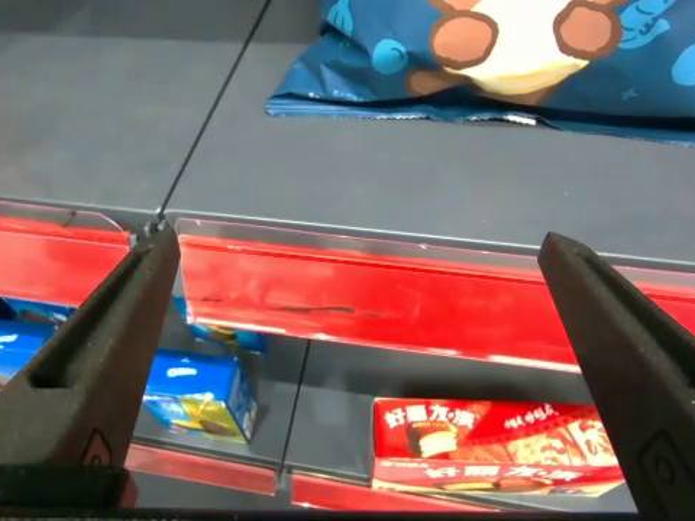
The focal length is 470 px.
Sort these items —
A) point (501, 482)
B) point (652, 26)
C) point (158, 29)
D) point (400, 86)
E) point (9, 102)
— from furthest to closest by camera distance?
point (501, 482)
point (158, 29)
point (9, 102)
point (400, 86)
point (652, 26)

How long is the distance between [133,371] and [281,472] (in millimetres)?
492

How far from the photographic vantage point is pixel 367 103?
0.228 meters

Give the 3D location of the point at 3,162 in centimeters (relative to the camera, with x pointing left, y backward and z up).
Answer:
(16.4, -21.8, 4.7)

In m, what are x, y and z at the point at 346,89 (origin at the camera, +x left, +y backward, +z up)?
(0.001, -0.222, 0.081)

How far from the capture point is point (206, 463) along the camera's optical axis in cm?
52.8

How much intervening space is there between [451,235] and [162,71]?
0.617 feet

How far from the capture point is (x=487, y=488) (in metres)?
0.487

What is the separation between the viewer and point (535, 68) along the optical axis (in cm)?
19.1

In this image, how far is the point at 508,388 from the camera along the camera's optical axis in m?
0.565

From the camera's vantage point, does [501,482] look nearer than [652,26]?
No

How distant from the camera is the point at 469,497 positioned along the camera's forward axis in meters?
0.503

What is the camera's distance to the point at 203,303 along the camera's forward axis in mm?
206

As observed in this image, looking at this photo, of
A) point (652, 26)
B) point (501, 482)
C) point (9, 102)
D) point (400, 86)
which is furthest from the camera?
point (501, 482)

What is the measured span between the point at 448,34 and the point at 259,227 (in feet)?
0.353

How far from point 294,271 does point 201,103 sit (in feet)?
0.373

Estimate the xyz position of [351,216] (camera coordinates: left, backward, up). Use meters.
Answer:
(-0.001, -0.192, 0.018)

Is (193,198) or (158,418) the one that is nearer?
(193,198)

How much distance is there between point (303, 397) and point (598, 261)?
498 millimetres

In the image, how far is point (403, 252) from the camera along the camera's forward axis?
0.184m

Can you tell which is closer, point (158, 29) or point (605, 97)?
point (605, 97)

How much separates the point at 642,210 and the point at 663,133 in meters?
0.050

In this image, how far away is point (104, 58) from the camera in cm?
26.9
